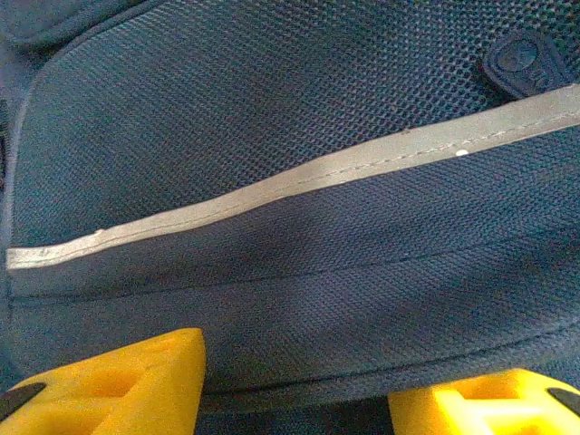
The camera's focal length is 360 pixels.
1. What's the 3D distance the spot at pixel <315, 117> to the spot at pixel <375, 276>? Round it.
2 in.
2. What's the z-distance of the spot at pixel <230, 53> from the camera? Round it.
4 in.
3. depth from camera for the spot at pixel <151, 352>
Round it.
3 in.
